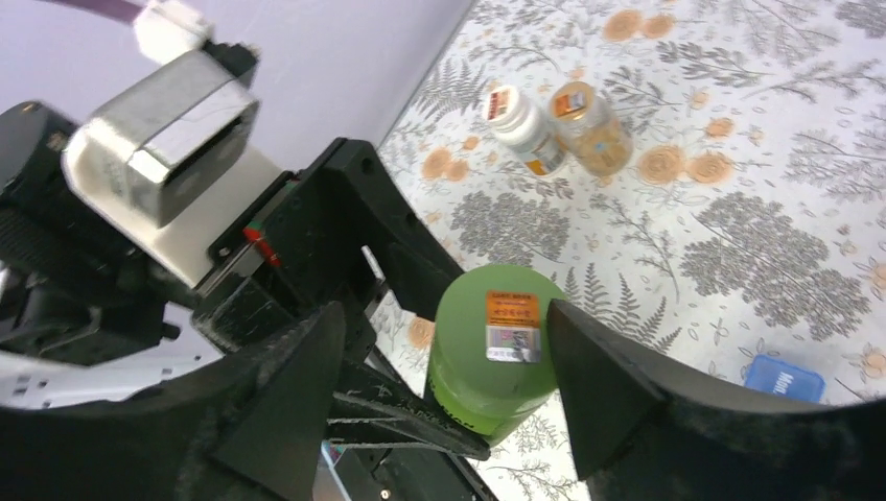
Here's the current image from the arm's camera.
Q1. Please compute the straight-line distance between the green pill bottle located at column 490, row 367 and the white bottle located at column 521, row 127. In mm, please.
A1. 317 mm.

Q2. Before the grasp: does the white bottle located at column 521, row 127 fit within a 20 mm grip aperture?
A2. No.

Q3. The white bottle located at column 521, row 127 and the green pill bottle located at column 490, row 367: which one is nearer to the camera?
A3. The green pill bottle.

